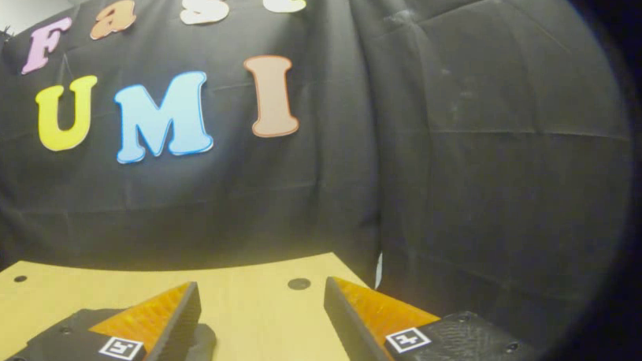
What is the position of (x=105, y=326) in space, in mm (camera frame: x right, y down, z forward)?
(-83, 74, 58)

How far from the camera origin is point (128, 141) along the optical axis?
2.011 feet

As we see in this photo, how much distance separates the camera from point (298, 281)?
1.821 ft

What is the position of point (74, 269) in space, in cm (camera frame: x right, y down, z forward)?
(-73.9, 34.0, 45.4)

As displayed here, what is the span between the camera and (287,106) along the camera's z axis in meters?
0.80

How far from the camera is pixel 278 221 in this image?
32.12 inches

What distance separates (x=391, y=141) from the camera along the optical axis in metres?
0.83

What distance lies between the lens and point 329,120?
85.2cm

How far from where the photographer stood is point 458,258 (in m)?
0.57

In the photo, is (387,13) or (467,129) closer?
(467,129)

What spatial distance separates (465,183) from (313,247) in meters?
0.57

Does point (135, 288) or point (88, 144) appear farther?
point (88, 144)

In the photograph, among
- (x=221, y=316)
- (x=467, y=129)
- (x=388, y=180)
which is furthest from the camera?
(x=388, y=180)

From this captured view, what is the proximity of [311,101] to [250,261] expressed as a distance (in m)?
0.66

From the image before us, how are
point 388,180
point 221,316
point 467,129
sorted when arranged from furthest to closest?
1. point 388,180
2. point 467,129
3. point 221,316

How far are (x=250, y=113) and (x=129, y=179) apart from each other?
18.36 inches

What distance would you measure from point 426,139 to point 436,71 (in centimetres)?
22.0

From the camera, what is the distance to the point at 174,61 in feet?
2.13

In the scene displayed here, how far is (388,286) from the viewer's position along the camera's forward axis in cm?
83.9

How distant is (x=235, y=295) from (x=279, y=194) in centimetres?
41.4

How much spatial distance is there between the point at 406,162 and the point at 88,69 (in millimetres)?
1188

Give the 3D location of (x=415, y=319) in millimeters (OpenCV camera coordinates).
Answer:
(48, 70, 93)

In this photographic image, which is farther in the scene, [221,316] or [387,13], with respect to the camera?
[387,13]
